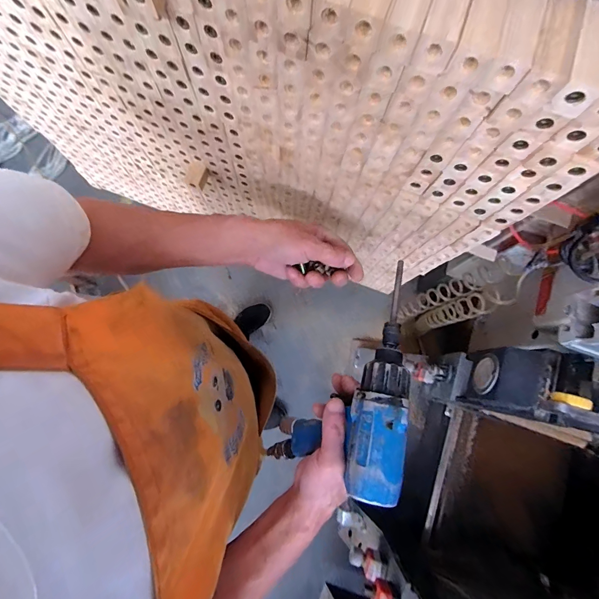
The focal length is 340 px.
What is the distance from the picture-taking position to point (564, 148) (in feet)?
0.862

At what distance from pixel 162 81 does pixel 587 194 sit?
2.444 feet

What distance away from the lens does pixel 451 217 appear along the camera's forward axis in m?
0.401

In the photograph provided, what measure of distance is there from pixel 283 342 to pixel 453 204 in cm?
110.1

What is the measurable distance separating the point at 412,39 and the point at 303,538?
0.429 meters

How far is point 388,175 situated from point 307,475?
0.321 metres

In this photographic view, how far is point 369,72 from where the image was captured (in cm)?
25.8

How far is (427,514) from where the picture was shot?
1.086 m

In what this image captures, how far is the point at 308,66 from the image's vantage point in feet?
0.904

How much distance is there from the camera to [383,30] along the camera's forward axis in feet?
0.741

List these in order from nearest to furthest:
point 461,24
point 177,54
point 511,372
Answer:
point 461,24, point 177,54, point 511,372

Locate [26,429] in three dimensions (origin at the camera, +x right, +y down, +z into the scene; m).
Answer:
(-0.135, 0.064, 0.171)

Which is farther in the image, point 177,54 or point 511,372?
point 511,372

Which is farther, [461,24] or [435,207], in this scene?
[435,207]

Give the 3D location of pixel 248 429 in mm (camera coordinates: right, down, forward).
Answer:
(-66, 170, 449)

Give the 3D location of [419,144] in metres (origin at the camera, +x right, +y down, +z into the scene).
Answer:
(0.108, -0.140, 0.312)

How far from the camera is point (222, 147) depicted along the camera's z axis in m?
0.451

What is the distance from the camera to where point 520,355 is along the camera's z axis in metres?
0.639

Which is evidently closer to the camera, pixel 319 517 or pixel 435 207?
pixel 319 517

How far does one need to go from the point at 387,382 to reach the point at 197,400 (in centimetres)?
18.3

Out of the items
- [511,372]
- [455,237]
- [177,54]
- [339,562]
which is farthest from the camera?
[339,562]

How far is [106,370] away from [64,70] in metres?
0.428

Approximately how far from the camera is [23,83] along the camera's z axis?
0.518 meters
